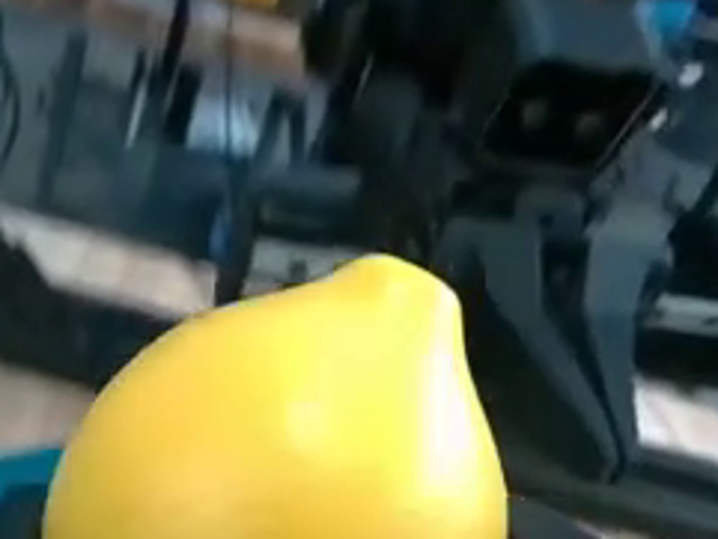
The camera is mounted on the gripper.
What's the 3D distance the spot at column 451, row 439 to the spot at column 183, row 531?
Around 2.5 centimeters
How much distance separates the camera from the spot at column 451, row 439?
Around 8.7 centimeters
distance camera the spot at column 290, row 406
Around 8.3 centimeters
